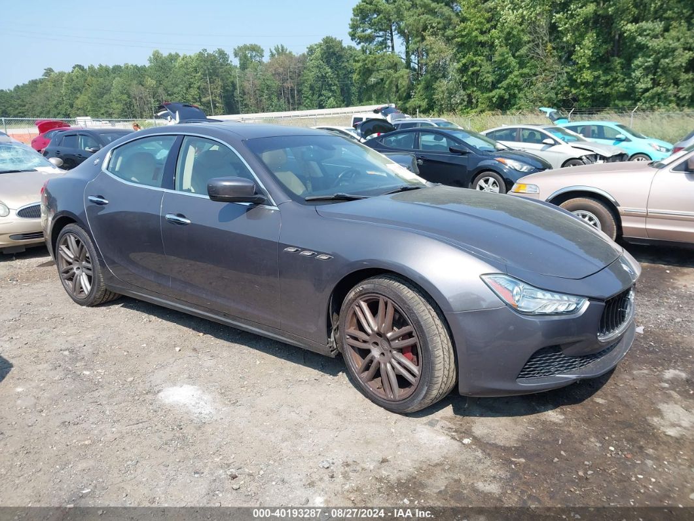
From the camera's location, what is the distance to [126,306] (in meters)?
4.99

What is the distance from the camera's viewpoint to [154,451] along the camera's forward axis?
280cm

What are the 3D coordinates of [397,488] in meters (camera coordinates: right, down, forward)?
(0.23, 1.05, 2.46)

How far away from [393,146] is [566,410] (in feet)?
29.1

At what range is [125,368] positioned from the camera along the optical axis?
3.75 metres

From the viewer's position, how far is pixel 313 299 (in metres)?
3.24

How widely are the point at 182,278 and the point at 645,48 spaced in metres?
35.8

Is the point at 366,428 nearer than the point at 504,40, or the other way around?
the point at 366,428

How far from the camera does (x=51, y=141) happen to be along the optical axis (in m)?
14.0

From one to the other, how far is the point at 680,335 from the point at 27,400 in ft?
15.3

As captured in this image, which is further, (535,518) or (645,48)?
(645,48)

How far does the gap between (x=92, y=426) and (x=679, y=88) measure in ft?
118

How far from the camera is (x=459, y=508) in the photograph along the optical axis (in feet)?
7.65

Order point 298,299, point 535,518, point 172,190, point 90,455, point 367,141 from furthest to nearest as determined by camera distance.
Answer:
point 367,141 → point 172,190 → point 298,299 → point 90,455 → point 535,518

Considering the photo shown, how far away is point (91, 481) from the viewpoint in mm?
2576

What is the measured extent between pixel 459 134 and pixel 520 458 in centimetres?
919

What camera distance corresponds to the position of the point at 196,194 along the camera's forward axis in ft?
12.6

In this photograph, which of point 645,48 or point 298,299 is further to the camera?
point 645,48

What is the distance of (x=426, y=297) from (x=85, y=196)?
3.28 meters

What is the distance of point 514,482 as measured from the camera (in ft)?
8.16

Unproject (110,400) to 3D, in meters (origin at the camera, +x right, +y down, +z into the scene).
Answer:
(-1.48, 0.87, 3.33)

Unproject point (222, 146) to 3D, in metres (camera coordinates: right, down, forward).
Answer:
(-0.89, -0.81, 3.81)

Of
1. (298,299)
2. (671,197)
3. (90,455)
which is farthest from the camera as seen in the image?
(671,197)
